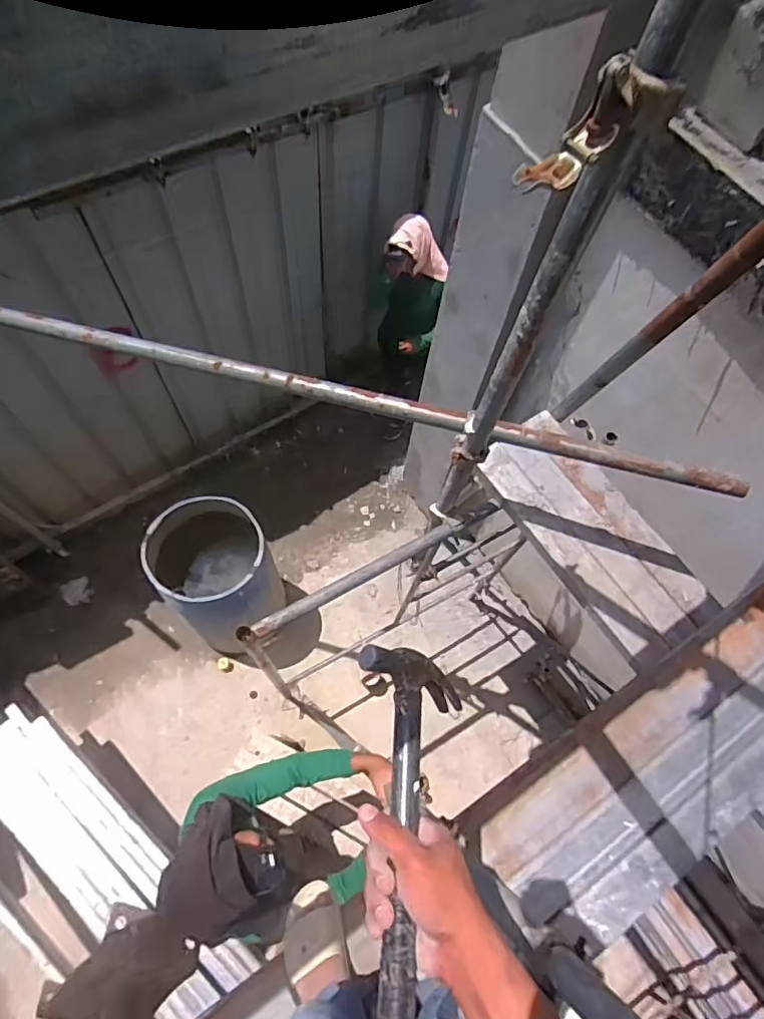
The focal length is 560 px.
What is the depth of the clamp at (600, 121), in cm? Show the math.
Edges: (631, 50), (519, 186)
Actual size ≈ 18.5 cm
Size in the image = √((631 - 519)² + (186 - 50)²) = 176 px
Distance from the camera = focal length × actual size / size in the image = 560 × 18.5 / 176 = 58.9 cm
